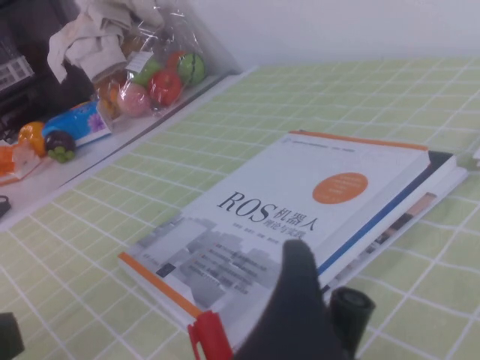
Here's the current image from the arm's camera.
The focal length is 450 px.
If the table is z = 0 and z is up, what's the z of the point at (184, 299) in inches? 1.4 in
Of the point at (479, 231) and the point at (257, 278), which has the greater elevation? the point at (257, 278)
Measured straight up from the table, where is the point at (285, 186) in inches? 1.4 in
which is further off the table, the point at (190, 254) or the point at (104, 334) the point at (190, 254)
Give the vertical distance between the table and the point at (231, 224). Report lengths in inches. 1.4 in
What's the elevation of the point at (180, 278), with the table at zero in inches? 1.4 in
